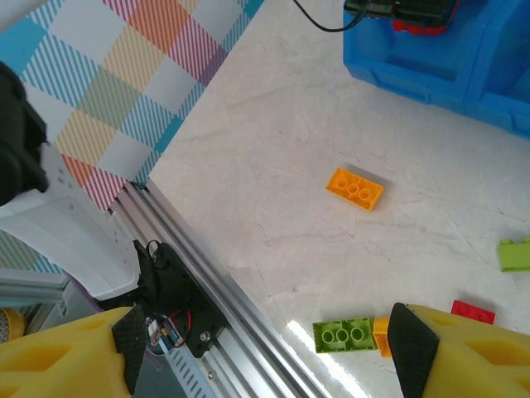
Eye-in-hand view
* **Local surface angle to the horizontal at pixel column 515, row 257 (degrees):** 3 deg
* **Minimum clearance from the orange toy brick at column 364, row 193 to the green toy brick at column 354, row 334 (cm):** 11.6 cm
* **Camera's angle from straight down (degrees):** 39 deg
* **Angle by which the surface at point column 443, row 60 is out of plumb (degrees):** 89 deg
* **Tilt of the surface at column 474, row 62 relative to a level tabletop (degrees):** 60 deg
